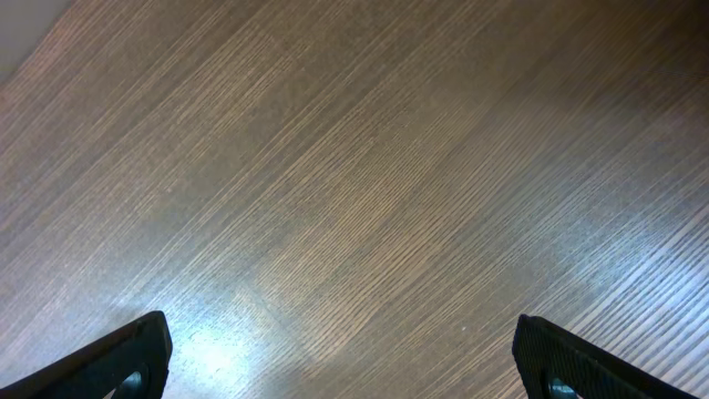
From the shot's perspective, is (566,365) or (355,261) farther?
(355,261)

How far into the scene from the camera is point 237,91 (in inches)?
12.25

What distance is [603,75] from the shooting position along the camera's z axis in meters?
0.29

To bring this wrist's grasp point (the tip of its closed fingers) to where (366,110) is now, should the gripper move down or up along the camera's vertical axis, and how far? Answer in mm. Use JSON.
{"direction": "up", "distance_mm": 109}

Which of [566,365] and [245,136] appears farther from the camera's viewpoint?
[245,136]

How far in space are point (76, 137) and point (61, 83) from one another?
5.2 centimetres

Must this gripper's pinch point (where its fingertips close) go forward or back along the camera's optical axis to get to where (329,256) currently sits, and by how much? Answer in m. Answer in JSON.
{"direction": "forward", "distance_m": 0.212}

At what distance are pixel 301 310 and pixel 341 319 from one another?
0.115 ft

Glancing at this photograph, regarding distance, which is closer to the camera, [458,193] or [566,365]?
[566,365]

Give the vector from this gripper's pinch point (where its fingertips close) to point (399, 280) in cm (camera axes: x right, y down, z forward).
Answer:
(4.1, 3.5, 20.7)

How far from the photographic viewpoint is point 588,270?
290mm

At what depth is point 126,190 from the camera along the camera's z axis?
1.051ft

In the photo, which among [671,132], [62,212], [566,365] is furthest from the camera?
[62,212]

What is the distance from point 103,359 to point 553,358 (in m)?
0.09

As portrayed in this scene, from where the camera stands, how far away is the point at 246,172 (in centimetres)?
31.1

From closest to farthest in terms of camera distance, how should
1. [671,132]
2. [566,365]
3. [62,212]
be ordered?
1. [566,365]
2. [671,132]
3. [62,212]

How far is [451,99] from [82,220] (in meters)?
0.34

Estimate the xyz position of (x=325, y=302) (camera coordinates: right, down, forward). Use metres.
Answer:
(-0.022, 0.089, 0.307)

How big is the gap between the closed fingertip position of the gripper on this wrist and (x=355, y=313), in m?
0.22

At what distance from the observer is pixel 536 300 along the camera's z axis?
0.29 metres

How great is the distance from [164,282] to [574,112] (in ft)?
1.24

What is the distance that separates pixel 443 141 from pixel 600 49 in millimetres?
145

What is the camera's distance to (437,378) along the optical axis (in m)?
0.30

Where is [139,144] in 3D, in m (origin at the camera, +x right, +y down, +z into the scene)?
(-0.190, -0.048, 0.319)

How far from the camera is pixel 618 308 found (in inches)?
11.35

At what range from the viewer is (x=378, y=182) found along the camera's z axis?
0.30 m

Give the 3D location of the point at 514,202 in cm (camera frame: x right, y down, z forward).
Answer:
(13.4, 0.3, 29.4)
